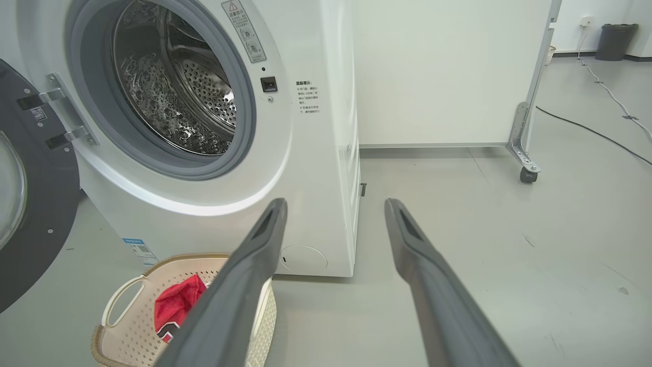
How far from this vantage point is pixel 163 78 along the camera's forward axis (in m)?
0.695

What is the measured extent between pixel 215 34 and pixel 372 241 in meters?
0.573

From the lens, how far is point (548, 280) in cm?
54.4

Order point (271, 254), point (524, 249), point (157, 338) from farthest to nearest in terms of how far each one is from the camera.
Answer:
point (524, 249) → point (157, 338) → point (271, 254)

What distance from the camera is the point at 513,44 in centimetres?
72.3

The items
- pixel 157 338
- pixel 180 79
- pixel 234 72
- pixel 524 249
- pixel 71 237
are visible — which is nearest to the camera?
pixel 234 72

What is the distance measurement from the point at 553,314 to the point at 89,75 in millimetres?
971

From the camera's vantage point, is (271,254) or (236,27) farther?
(236,27)

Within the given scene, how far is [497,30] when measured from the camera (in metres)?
0.710

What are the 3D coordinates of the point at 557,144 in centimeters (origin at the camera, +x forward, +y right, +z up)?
(101.5, 97.7, 23.0)

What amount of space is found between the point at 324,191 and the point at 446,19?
0.689 meters

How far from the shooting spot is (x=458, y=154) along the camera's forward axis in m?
1.047

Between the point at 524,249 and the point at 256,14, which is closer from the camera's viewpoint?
the point at 256,14

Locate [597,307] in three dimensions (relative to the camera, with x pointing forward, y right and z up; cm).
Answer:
(47.8, 56.2, -22.3)

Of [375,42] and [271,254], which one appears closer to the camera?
[271,254]

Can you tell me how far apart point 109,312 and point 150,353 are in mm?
122

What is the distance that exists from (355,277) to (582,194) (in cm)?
77.8

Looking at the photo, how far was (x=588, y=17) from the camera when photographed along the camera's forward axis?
83.63 inches

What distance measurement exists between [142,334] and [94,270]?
1.408 feet

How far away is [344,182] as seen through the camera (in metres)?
0.440

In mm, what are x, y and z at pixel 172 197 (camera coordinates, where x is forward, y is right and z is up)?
(517, -318, 4)

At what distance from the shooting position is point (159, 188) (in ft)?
1.675

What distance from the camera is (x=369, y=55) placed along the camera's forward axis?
2.691 feet
